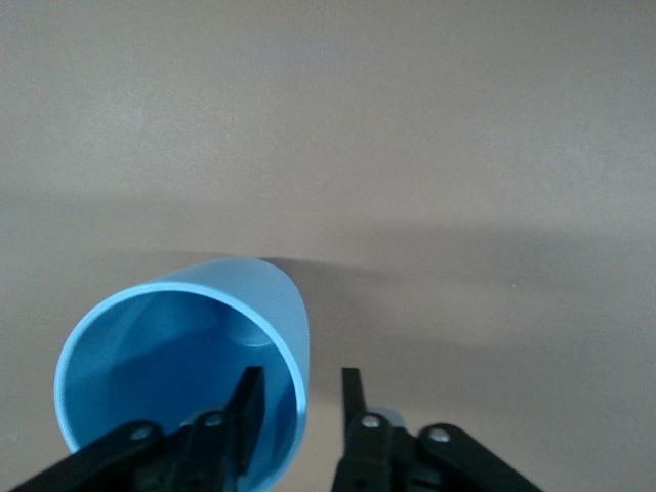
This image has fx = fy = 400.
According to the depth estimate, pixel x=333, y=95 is 20.6 cm from the camera.
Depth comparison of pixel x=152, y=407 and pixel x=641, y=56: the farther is pixel x=641, y=56.
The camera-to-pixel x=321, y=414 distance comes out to 23.4 cm.
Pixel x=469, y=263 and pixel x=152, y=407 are 16.8 cm apart.
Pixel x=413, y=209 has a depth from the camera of 21.4 cm.
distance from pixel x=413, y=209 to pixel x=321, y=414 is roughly 13.1 cm
